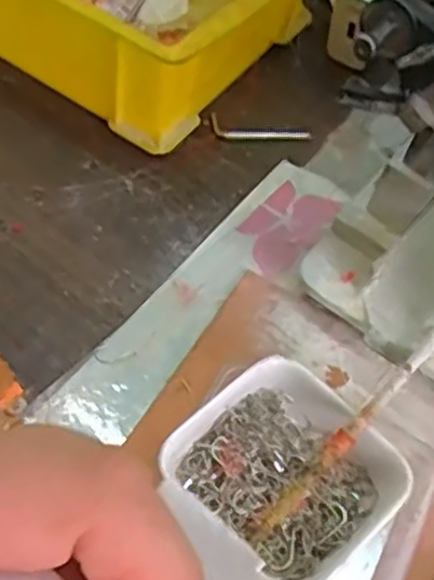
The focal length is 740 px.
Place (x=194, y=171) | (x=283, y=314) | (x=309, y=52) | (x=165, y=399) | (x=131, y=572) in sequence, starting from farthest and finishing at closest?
(x=309, y=52), (x=194, y=171), (x=283, y=314), (x=165, y=399), (x=131, y=572)

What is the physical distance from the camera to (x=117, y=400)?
0.341 meters

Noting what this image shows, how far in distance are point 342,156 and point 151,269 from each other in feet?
0.463

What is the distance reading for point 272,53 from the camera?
0.502m

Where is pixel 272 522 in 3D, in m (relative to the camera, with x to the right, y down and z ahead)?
(0.020, 0.085, 0.268)

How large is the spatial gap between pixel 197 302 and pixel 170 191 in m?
0.078

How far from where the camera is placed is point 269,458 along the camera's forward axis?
31.2 cm

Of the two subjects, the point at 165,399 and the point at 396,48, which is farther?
the point at 165,399

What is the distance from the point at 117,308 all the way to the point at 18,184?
99mm

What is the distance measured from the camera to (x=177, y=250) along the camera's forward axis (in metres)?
0.402

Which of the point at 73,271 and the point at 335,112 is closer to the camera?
the point at 73,271

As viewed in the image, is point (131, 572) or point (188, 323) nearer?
point (131, 572)

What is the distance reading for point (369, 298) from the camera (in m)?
0.367

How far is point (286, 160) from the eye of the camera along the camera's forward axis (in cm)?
44.6

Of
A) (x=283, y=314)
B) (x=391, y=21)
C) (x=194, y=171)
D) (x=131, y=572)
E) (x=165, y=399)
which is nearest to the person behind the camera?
(x=131, y=572)

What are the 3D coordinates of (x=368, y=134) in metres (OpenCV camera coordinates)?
(0.090, -0.092, 0.463)

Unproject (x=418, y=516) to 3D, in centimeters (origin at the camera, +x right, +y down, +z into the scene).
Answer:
(8.7, 9.9, 32.4)

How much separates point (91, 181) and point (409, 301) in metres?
0.184

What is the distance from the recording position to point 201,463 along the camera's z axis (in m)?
0.308

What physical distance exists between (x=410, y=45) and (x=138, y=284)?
0.167 m

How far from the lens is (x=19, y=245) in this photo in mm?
385

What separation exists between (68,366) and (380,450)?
0.148 meters

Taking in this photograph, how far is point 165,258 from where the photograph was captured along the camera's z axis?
39.7 cm
